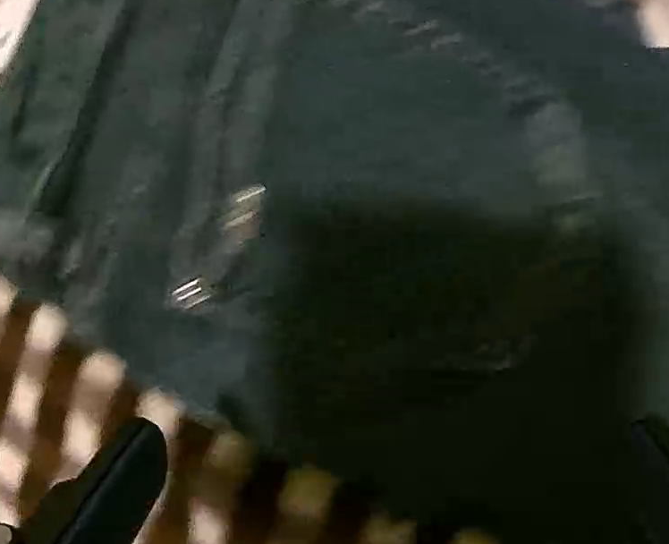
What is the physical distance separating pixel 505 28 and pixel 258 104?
0.278 feet

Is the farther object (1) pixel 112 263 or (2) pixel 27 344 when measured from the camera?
(2) pixel 27 344

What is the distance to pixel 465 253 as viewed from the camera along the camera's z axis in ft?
0.50

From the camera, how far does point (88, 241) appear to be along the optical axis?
0.16 meters

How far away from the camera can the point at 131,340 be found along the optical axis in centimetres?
15.9

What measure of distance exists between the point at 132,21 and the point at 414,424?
0.16m

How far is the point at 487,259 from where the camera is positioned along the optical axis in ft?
0.50

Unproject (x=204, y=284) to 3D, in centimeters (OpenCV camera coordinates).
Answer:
(-3.8, 0.4, 15.7)

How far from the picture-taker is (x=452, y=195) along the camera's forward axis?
154mm

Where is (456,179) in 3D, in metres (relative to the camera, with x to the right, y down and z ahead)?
(0.035, -0.027, 0.155)

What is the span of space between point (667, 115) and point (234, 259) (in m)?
0.15

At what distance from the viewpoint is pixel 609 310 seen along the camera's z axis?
152mm

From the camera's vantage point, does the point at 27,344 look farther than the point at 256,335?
Yes

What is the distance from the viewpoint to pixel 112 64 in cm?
16.5

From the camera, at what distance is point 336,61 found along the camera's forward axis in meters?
0.16

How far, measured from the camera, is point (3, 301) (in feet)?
0.64

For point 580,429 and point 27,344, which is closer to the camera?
point 580,429

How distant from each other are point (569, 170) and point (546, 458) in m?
0.09

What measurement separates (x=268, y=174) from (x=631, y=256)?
0.12 metres

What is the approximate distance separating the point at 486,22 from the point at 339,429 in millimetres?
136

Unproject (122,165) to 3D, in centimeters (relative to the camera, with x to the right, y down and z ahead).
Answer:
(-6.9, -3.4, 16.4)
